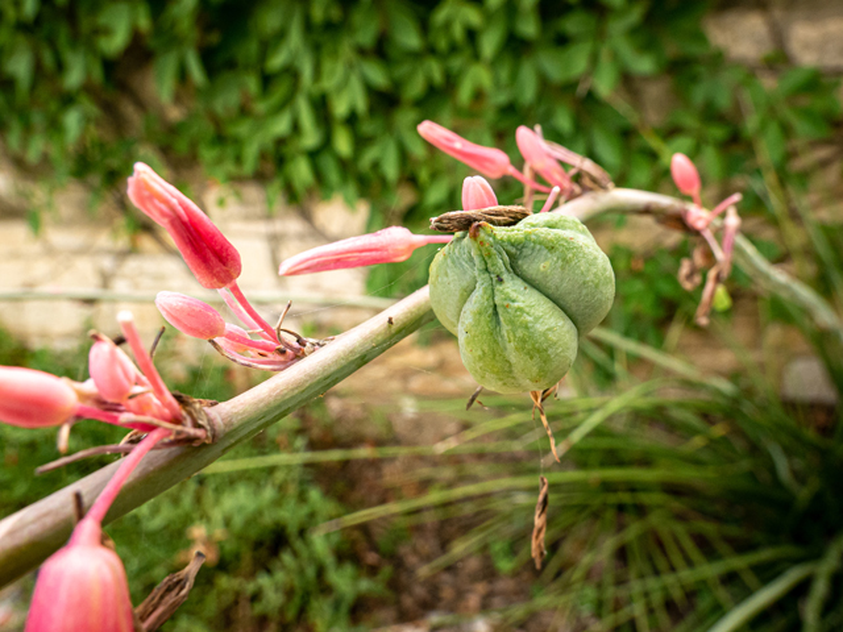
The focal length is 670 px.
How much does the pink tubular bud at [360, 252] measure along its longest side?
0.029 m
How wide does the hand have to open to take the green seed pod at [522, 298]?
0.026 m
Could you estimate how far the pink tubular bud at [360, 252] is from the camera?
0.112 m
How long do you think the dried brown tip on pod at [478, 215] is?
0.015 m
